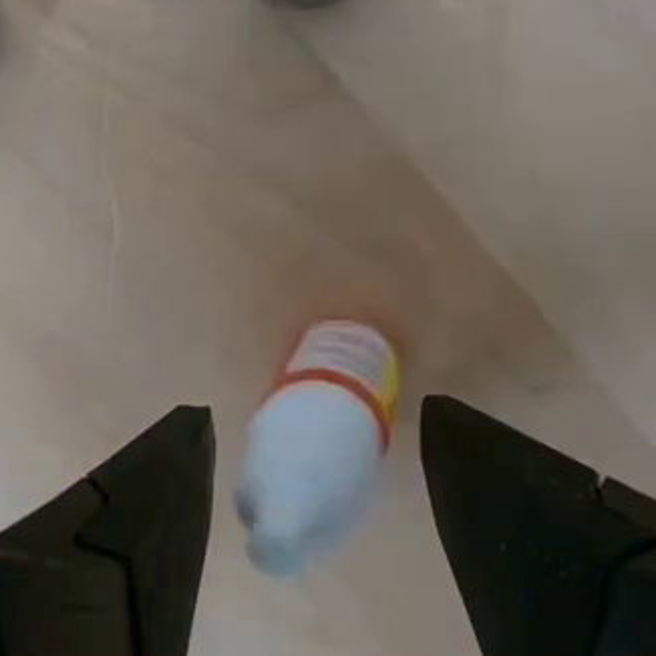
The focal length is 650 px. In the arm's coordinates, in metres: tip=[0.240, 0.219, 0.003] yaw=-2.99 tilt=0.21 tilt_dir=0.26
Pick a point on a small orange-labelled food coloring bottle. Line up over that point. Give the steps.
Small orange-labelled food coloring bottle: pixel (318, 445)
Spot straight below the gripper: (319, 419)
Gap right in the picture: about 0.003 m
Gap up in the picture: about 0.012 m (as if seen from straight overhead; perspective puts the point's pixel below the landing spot)
Picture right, in the arm's axes = (cos(yaw), sin(yaw)) = (cos(-2.99), sin(-2.99)) = (-0.989, -0.151)
Picture up, in the arm's axes = (-sin(yaw), cos(yaw)) = (0.151, -0.989)
Move = gap right * picture right + gap up * picture up = 0.003 * (-0.989, -0.151) + 0.012 * (0.151, -0.989) = (-0.001, -0.012) m
Target = tip + move = (0.240, 0.219) + (-0.001, -0.012) = (0.239, 0.207) m
Length of the move = sqrt((-0.001)^2 + (-0.012)^2) = 0.012 m
Lined up before moving (within 0.02 m)? 0.012 < 0.02, so yes
